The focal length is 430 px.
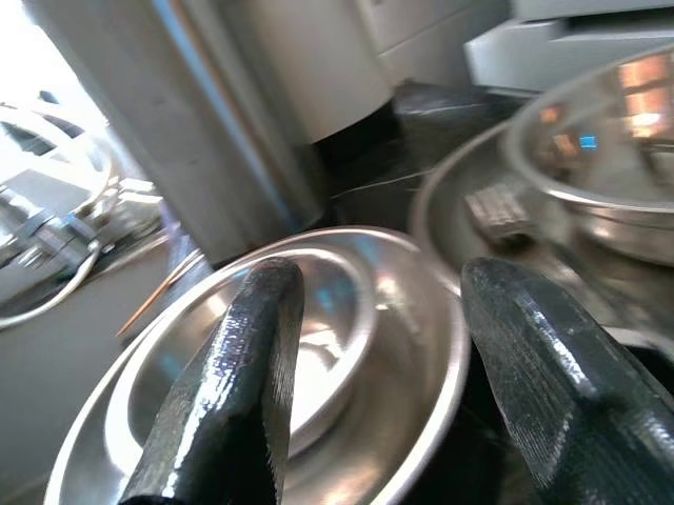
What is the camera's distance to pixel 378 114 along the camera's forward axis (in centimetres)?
41.7

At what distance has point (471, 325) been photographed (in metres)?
0.10

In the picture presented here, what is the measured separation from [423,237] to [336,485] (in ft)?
0.38

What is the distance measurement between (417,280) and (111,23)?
0.23 metres

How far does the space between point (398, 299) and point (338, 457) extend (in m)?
0.07

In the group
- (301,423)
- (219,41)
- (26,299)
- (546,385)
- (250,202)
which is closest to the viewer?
(546,385)

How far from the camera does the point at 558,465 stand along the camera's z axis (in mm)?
63

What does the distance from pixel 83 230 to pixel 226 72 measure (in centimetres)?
20.1

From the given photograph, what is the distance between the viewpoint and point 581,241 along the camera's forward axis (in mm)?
177

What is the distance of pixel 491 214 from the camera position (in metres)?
0.23

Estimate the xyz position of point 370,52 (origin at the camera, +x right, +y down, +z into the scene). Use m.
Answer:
(0.031, -0.185, 0.395)

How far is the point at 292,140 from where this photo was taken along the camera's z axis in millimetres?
304

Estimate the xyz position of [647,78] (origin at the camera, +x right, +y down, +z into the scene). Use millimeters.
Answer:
(139, -76, 187)

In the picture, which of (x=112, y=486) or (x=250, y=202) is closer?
(x=112, y=486)

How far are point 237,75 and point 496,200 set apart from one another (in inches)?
6.93

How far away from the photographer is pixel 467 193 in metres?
0.24

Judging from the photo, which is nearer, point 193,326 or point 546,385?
point 546,385

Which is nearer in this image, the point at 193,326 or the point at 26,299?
the point at 193,326

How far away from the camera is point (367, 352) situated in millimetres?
152

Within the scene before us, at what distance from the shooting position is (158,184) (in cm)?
30.0

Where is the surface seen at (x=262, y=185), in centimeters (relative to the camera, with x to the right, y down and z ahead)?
(-5.3, -4.3, 29.3)

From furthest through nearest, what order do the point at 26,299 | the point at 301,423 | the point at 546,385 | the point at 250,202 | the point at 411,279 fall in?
the point at 26,299 → the point at 250,202 → the point at 411,279 → the point at 301,423 → the point at 546,385

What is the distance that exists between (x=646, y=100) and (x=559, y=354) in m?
0.19
